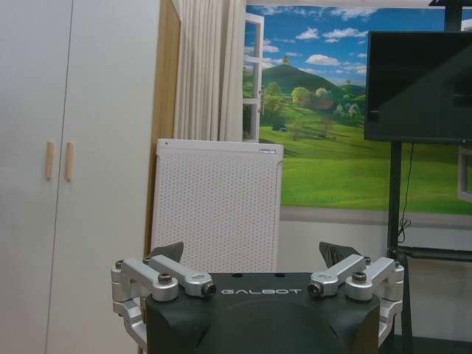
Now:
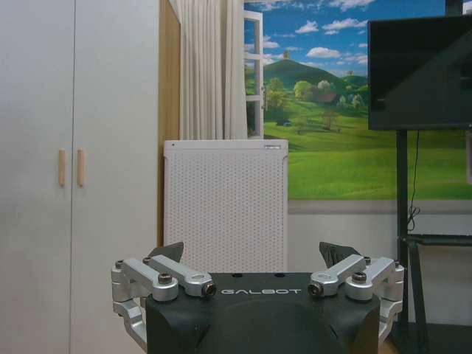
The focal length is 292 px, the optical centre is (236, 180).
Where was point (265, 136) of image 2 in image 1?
[260, 140]
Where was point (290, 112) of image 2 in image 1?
[286, 117]
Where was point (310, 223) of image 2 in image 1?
[301, 231]
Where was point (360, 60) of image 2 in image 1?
[358, 70]
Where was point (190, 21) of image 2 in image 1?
[191, 20]
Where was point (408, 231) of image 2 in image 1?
[399, 243]
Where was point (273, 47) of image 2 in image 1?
[273, 51]
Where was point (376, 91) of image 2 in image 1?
[373, 102]
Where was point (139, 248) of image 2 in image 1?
[125, 248]
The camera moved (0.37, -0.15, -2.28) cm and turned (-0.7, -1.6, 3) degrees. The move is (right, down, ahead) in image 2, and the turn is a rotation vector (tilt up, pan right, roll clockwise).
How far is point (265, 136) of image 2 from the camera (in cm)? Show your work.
Match in image 1: (260, 140)
Lens distortion: small
With the camera's turn undone = (260, 140) rotated by (0.7, 1.6, -3) degrees = (266, 135)
Disparity in x = 266 - 265 = 1 px, too small to triangulate
Depth by eye ≈ 175.2 cm
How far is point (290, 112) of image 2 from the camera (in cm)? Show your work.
Match in image 1: (286, 117)
Lens distortion: small
With the camera's turn undone = (286, 117) rotated by (0.7, 1.6, -3) degrees = (291, 110)
Disparity in y = 110 - 112 = -2 px, too small to triangulate
Depth by eye ≈ 174.3 cm
